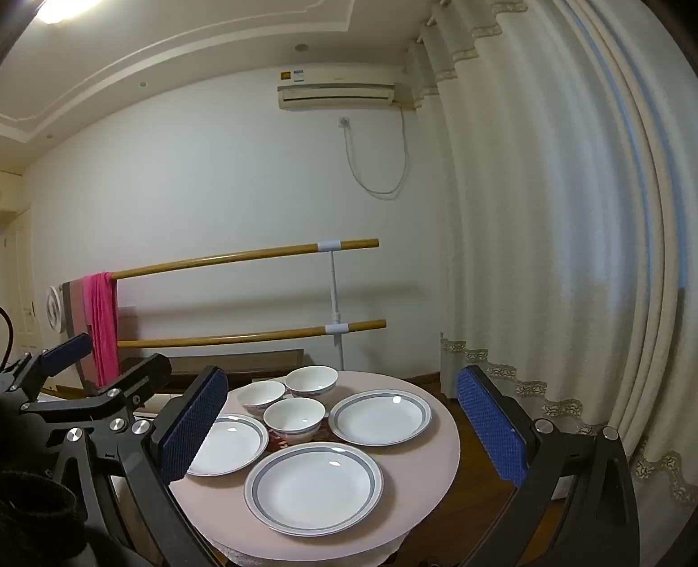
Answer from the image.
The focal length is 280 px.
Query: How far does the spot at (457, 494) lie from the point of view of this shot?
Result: 85cm.
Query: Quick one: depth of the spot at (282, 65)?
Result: 161cm.
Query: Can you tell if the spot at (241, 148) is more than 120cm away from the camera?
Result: Yep.
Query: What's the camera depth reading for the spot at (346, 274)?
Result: 187cm.
